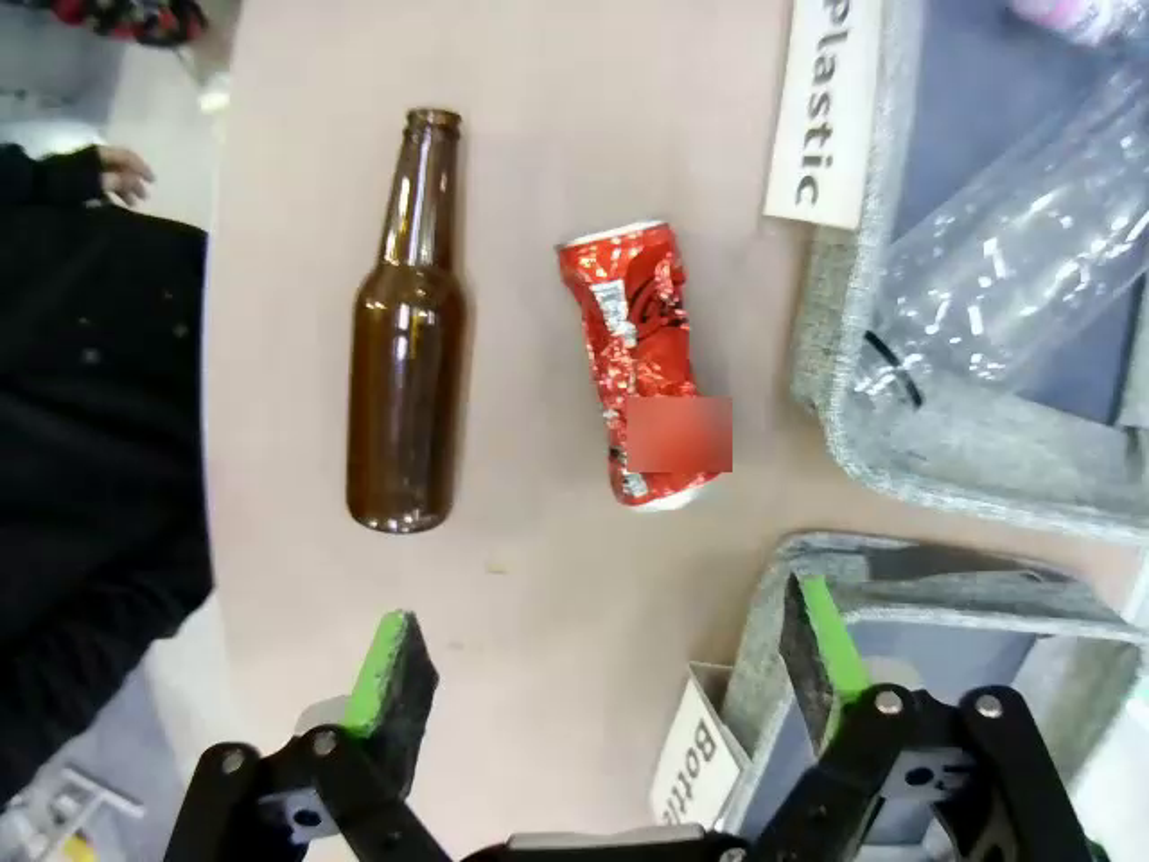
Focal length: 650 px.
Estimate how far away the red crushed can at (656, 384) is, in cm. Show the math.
Actual size ≈ 11.7 cm
Edge pixels: (619, 229), (684, 501)
Size in pixels = √((684 - 619)² + (501 - 229)²) = 280 px
Depth = focal length · actual size / size in pixels = 650 · 11.7 / 280 = 27.2 cm
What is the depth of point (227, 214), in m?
0.311
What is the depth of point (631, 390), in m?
0.275
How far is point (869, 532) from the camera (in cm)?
32.0
